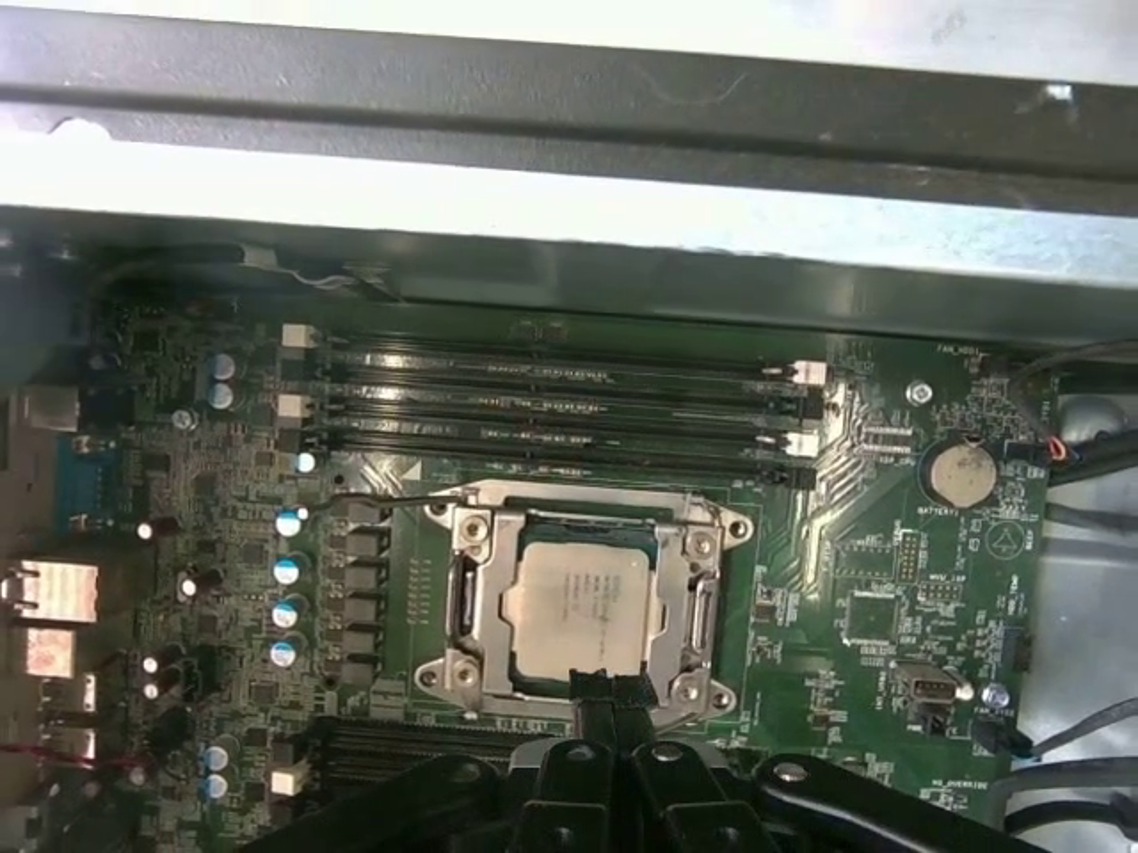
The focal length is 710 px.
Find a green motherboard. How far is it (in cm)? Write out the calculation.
Location: (859, 475)
Opposite edges: (154, 576), (1040, 541)
Size in pixels = √((1040 − 154)² + (576 − 541)²) = 887 px
True size ≈ 28.9 cm
Depth = focal length × true size ÷ size in pixels = 710 × 28.9 ÷ 887 = 23.1 cm
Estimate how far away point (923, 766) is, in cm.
23.0
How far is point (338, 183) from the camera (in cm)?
7.0
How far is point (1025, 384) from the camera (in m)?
0.220
